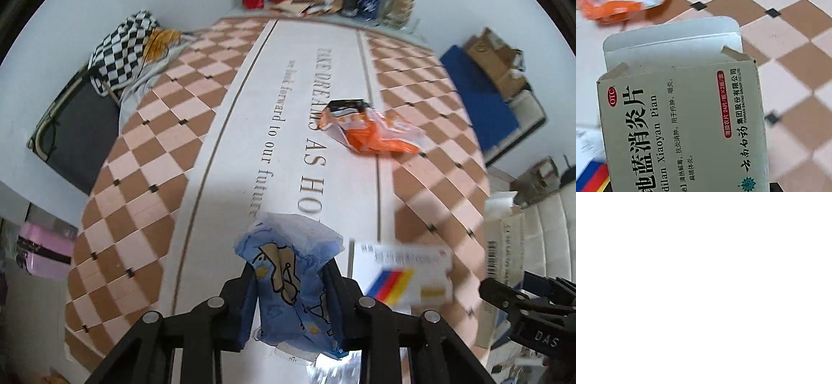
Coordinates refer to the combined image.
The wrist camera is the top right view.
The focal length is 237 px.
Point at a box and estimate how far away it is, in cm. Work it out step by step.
Pixel: (687, 155)
Opposite edges: (609, 168), (767, 150)
Span in pixels = sqrt((767 - 609)^2 + (168 - 150)^2) = 159 px
True span ≈ 6.9 cm
Distance from the camera = focal length * true span / span in pixels = 237 * 6.9 / 159 = 10.3 cm
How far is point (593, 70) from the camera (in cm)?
23.9
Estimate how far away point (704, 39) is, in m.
0.12
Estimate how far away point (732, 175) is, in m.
0.10
